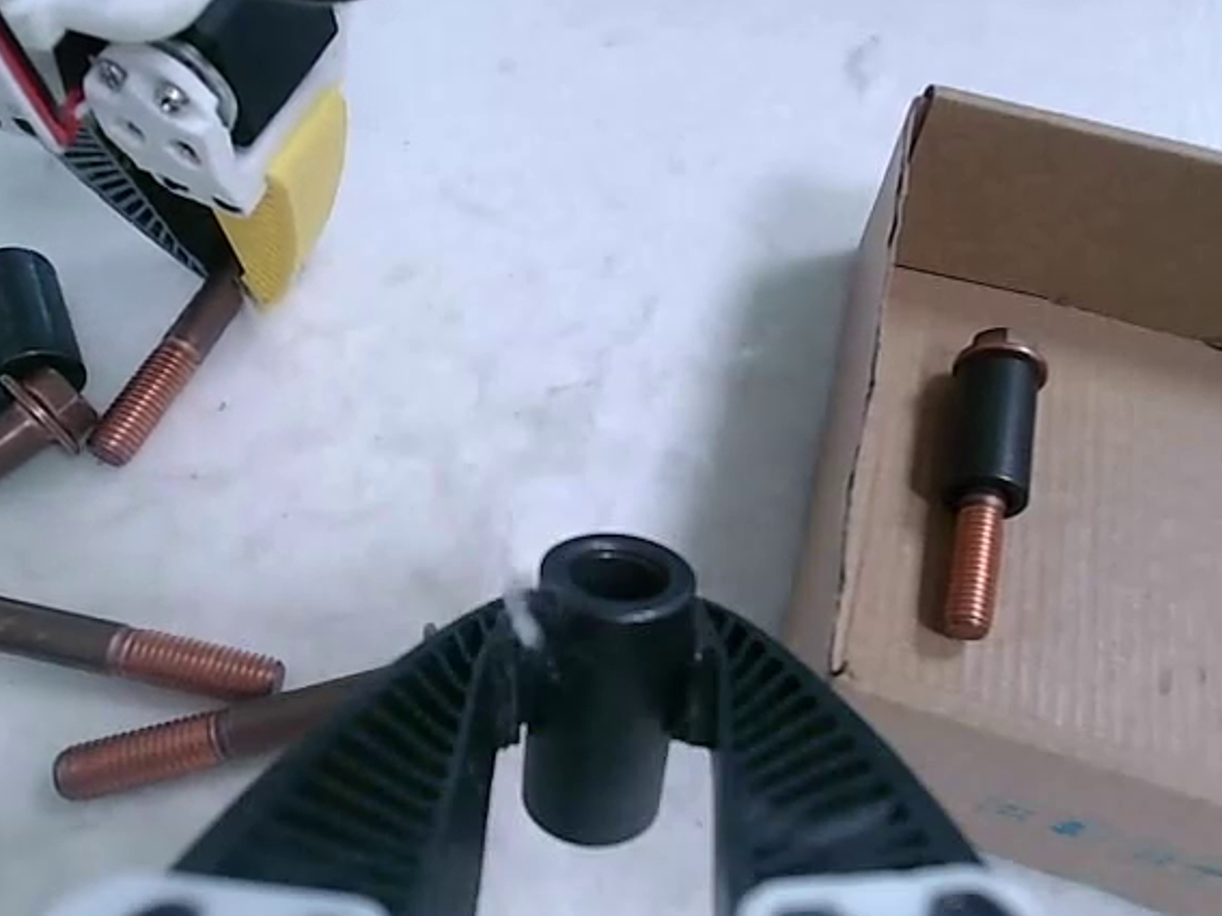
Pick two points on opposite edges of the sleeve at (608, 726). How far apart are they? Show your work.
True size ≈ 4.1 cm
Endpoints: (608, 535), (608, 845)
Size in pixels = 845 − 535 = 310 px
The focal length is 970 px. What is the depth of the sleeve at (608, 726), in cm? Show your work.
Depth = focal length × true size ÷ size in pixels = 970 × 4.1 ÷ 310 = 12.8 cm
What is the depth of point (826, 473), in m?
0.197
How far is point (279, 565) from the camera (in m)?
0.196
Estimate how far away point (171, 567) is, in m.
0.194
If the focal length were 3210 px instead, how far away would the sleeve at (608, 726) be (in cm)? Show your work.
Depth = focal length × true size ÷ size in pixels = 3210 × 4.1 ÷ 310 = 42.5 cm
